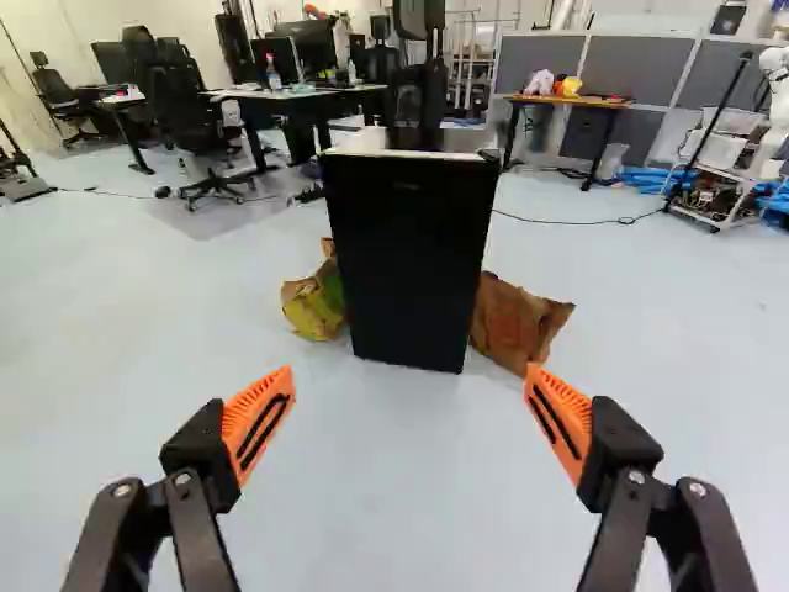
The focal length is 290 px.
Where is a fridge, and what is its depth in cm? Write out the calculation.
Position in the image: (411, 259)
Opposite edges: (338, 256), (481, 265)
Span in pixels = sqrt((481 - 338)^2 + (265 - 256)^2) = 143 px
Actual span ≈ 43.6 cm
Distance from the camera = focal length * actual span / span in pixels = 290 * 43.6 / 143 = 88.4 cm
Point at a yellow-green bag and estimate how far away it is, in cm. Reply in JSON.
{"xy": [313, 302], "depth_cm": 124.2}
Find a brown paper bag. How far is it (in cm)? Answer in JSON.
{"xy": [518, 323], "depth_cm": 113.3}
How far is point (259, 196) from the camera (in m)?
2.680
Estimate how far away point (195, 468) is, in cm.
10.9
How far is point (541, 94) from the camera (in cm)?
267.6
